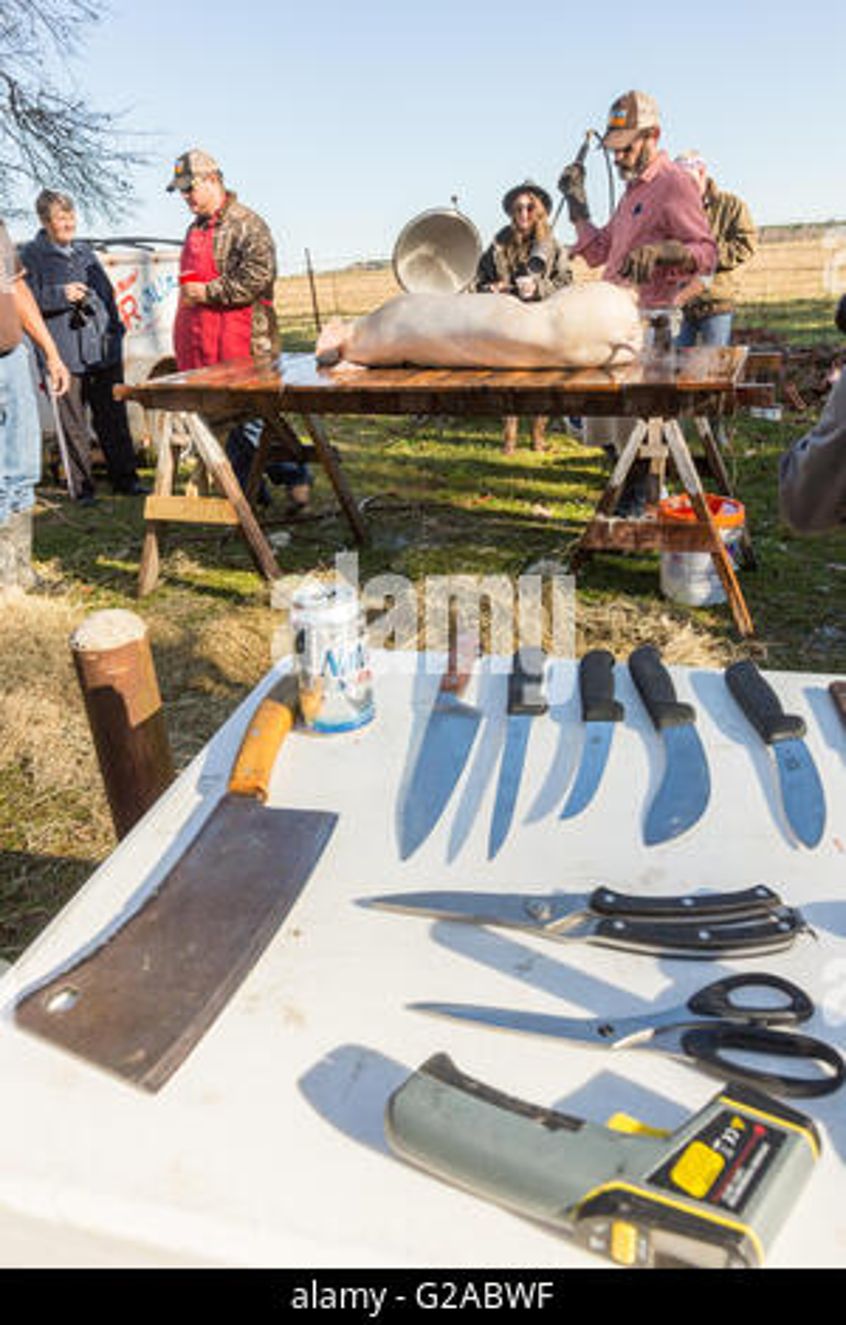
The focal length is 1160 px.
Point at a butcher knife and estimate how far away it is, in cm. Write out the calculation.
Pixel: (190, 926)
Edges: (91, 1061), (294, 683)
Apparent size = √((294 − 91)² + (1061 − 683)²) = 429 px
Physical size ≈ 25.8 cm
Distance from the camera = focal length × physical size / apparent size = 1160 × 25.8 / 429 = 69.8 cm
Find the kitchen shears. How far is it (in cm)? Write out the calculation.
Pixel: (621, 920)
Edges: (368, 903), (802, 931)
Apparent size = √((802 − 368)² + (931 − 903)²) = 435 px
Physical size ≈ 26.6 cm
Distance from the camera = focal length × physical size / apparent size = 1160 × 26.6 / 435 = 70.9 cm
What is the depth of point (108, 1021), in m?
0.648
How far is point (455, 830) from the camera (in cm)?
80.5
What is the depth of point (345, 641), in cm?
91.4
